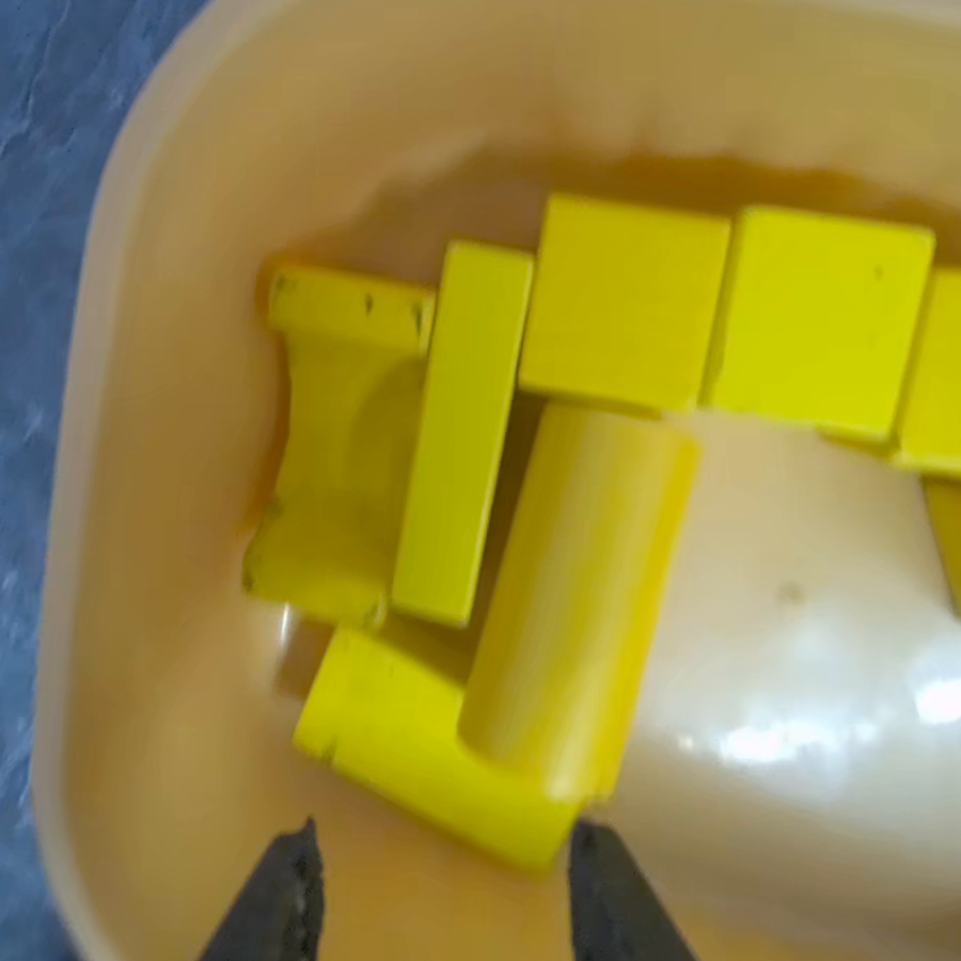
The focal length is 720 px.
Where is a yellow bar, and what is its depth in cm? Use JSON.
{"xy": [486, 279], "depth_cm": 11.9}
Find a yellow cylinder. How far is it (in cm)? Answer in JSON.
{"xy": [550, 702], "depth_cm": 12.4}
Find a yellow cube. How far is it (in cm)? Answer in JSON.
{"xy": [628, 274], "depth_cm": 11.6}
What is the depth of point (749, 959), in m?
0.151
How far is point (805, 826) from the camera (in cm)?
15.8
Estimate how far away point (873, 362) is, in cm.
11.2
